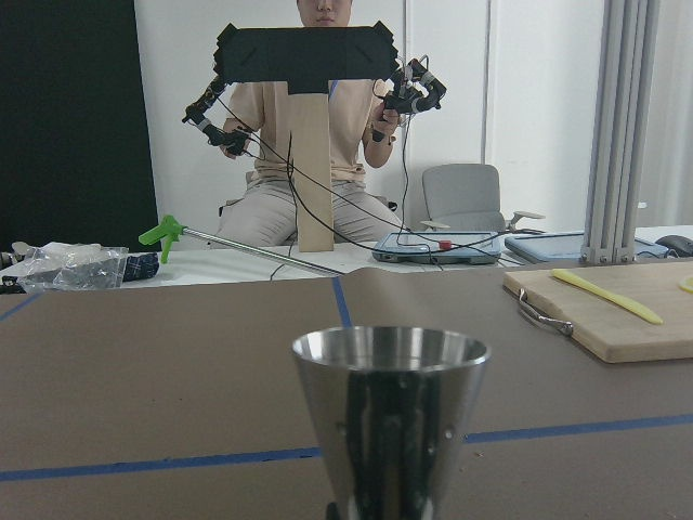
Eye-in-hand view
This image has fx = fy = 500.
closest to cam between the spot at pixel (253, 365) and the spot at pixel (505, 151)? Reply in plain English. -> The nearer one is the spot at pixel (253, 365).
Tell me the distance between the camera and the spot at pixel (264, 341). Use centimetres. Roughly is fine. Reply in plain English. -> The spot at pixel (264, 341) sits about 50 centimeters away.
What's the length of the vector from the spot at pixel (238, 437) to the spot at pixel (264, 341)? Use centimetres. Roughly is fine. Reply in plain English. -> It comes to 16 centimeters.
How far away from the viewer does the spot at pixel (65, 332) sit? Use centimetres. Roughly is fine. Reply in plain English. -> About 54 centimeters.
